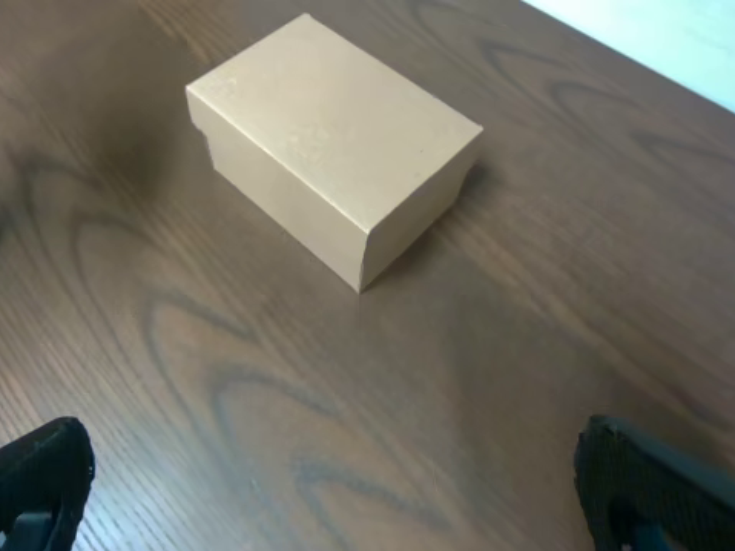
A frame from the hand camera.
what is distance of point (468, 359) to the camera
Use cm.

40.4cm

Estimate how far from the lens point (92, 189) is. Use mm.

451mm

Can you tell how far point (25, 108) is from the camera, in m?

0.492m

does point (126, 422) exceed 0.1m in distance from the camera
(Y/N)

Y

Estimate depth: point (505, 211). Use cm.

47.6cm

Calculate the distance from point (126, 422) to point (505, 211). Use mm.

371mm

